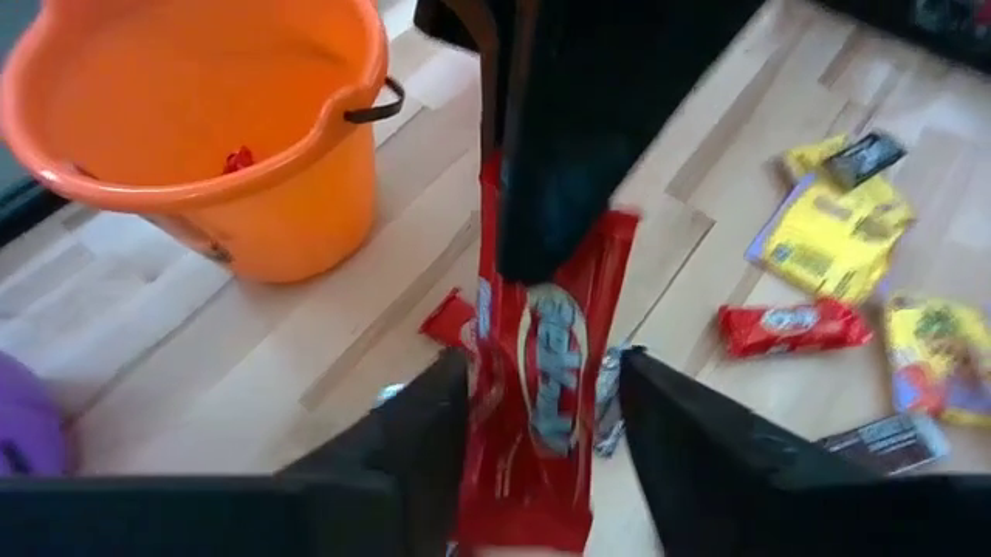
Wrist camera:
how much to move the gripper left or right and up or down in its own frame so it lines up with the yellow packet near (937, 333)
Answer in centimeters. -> right: 25.7 centimeters, down: 7.7 centimeters
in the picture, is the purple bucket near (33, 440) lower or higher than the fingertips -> lower
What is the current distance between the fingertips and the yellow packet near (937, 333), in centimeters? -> 32.2 centimeters
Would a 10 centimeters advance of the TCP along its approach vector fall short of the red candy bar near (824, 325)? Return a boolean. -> true
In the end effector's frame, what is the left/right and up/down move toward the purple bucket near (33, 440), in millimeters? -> left: 233 millimeters, down: 96 millimeters
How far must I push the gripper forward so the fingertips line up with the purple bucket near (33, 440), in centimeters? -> 10.0 centimeters
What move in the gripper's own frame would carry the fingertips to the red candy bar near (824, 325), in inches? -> right: 7.3 inches, down: 2.8 inches, forward: 7.0 inches
